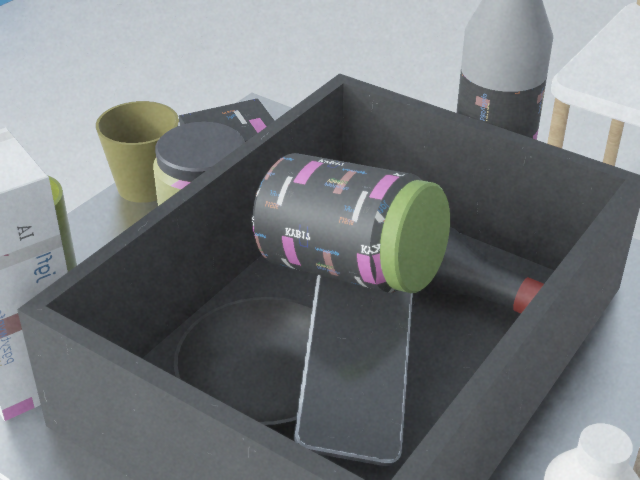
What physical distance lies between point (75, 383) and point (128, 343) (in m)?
0.099

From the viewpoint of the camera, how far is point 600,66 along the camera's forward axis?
1.791 metres

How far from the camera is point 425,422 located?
76.7 centimetres

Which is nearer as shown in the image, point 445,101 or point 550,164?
point 550,164

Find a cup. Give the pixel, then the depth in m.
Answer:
(134, 156), 0.945 m

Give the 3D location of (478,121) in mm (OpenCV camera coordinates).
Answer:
(139, -104, 884)

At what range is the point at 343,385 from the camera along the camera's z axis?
0.741m

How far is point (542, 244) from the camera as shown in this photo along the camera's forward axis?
35.43 inches

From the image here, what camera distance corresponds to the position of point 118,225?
37.87 inches

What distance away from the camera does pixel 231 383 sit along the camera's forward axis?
2.600 feet

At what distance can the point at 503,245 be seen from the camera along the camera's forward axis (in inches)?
36.50

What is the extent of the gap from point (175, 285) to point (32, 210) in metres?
0.168

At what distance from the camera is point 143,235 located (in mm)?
761

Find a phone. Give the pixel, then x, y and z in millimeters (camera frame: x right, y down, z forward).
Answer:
(355, 373), at (26, 99, 748)

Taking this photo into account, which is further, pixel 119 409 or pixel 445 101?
pixel 445 101

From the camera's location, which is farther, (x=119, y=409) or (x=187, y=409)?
(x=119, y=409)

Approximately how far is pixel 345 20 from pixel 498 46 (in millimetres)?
2158

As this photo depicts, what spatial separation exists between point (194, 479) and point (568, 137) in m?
1.957

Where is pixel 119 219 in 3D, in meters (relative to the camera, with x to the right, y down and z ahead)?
(-0.193, -0.020, 0.969)
